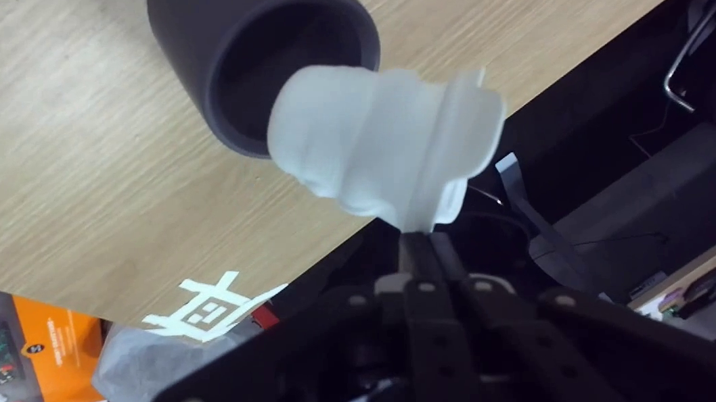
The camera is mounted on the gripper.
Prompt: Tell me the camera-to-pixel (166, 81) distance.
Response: 28.0 cm from the camera.

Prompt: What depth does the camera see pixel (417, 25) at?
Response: Pixel (417, 25) sits about 34.3 cm away.

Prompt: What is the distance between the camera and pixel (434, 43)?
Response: 36.3 cm, roughly.

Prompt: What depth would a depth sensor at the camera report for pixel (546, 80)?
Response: Close to 46.4 cm.

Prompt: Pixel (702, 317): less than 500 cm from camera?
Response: yes

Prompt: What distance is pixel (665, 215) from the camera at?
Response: About 243.1 cm.

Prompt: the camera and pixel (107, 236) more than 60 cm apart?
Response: no

